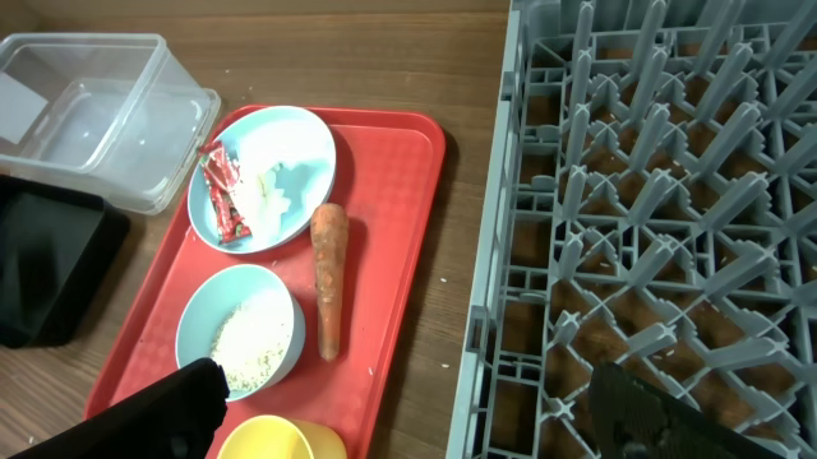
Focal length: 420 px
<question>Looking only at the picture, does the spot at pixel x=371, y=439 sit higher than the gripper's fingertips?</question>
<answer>No.</answer>
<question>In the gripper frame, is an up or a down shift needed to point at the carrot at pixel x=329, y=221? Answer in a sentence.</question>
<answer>It's down.</answer>
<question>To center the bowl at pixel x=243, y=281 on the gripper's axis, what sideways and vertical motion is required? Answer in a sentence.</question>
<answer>Move 15.4 cm to the left and 13.6 cm down.</answer>
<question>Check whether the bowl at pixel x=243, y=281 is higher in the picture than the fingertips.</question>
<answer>Yes.</answer>
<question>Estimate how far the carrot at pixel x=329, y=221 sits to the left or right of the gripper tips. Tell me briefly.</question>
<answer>Should be 7.2 cm to the left.</answer>
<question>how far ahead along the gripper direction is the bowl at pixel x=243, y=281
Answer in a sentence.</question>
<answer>The bowl at pixel x=243, y=281 is 26.1 cm ahead.</answer>
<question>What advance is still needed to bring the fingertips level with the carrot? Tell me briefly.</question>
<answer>Still 28.5 cm.</answer>
